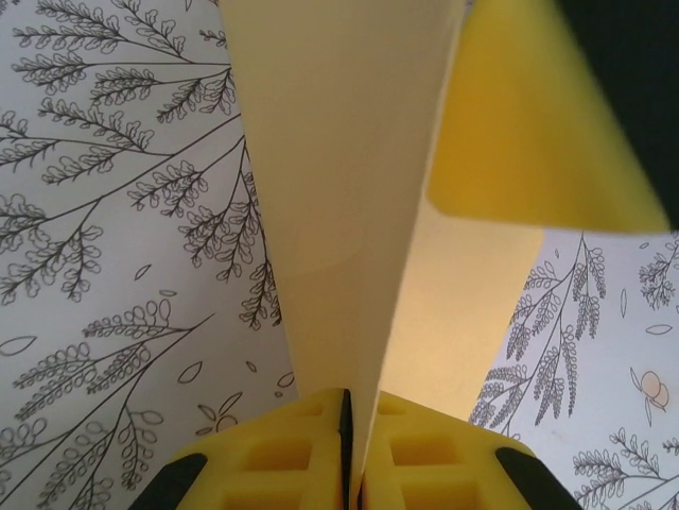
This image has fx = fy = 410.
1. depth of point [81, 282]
Judging by eye, point [81, 282] is 4 in from the camera.
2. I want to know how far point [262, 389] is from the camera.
Point [262, 389] has a depth from the camera of 4 in.
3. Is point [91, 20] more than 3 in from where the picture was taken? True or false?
true
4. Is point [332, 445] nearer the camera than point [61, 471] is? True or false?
true
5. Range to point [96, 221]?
Point [96, 221] has a depth from the camera of 4 in.
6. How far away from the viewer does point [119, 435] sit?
The distance between the lens and point [119, 435] is 4 in.
